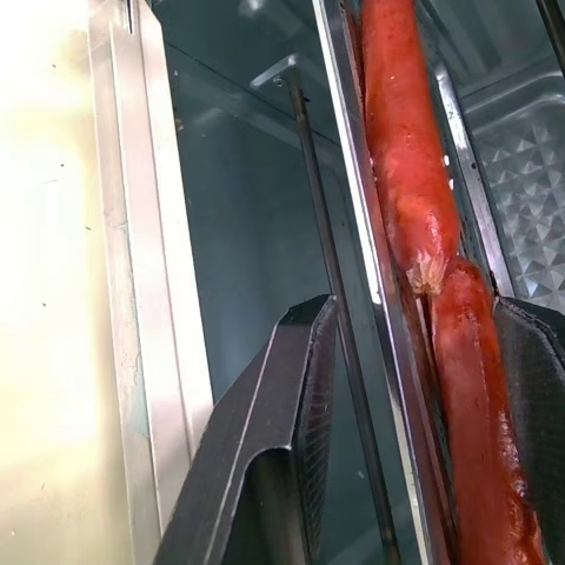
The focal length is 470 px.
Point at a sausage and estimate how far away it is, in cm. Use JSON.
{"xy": [421, 220], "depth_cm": 10.3}
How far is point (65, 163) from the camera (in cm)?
15.9
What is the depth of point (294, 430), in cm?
6.2
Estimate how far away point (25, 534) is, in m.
0.123
